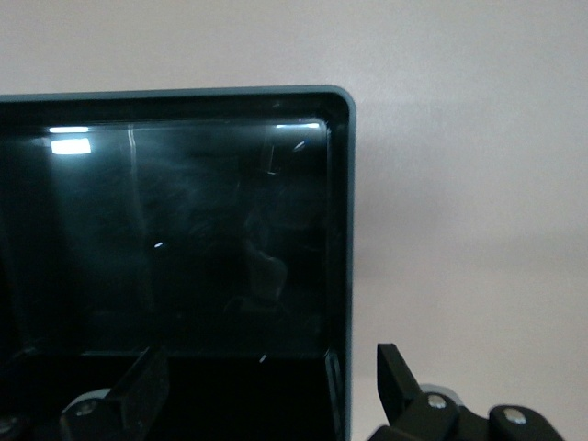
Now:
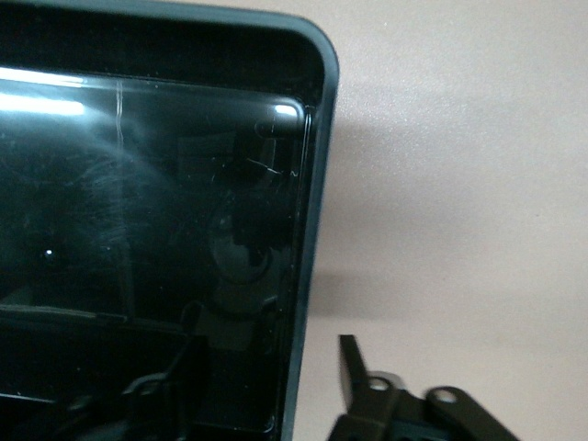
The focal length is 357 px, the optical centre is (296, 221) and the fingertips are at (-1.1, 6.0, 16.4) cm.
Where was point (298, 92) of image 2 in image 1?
[318, 112]
